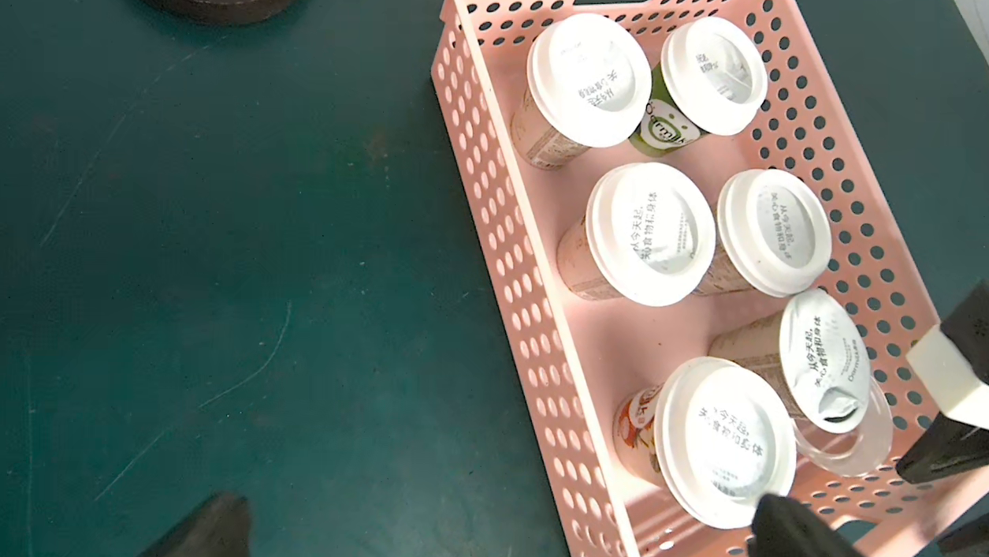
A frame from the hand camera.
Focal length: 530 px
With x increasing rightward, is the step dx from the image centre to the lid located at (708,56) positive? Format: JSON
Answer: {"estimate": "yes"}
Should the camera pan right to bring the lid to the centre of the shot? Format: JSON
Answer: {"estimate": "yes"}
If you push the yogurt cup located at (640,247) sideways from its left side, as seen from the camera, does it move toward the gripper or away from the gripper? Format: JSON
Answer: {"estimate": "away from the gripper"}
